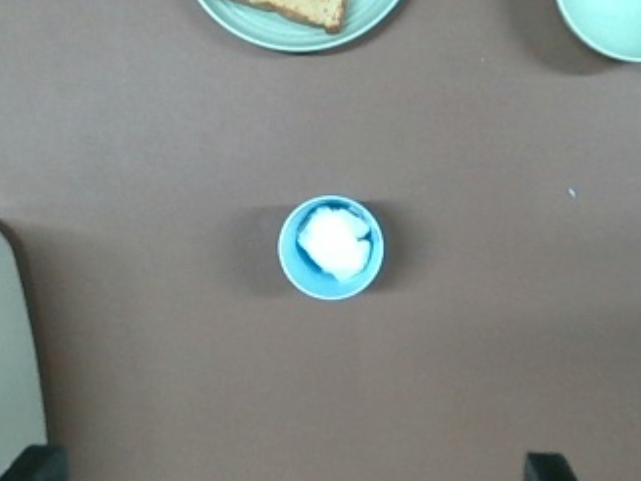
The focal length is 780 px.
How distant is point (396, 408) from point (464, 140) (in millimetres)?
233

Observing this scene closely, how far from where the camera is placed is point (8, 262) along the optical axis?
0.641m

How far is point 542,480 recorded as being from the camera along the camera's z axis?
0.139 metres

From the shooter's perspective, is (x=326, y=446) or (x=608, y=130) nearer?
(x=608, y=130)

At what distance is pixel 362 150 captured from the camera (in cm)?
64.4

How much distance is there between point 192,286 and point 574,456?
35.5cm

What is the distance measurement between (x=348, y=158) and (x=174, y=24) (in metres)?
0.183

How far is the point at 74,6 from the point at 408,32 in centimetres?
28.0

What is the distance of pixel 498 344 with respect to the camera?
653 mm

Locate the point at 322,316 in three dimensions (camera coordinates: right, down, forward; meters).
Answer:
(0.002, 0.064, 0.660)

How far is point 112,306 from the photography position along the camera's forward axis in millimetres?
669

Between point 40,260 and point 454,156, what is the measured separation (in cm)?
36.1

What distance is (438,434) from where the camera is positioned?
66.4 centimetres

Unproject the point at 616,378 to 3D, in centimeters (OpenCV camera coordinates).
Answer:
(25.0, 11.6, 65.0)

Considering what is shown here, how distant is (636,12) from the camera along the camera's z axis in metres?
0.607

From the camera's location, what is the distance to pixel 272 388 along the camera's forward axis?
66.8cm

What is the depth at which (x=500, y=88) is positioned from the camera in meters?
0.632

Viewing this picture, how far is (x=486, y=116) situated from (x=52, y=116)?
1.194 ft

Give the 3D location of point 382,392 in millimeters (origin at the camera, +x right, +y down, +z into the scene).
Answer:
(53, 128, 663)
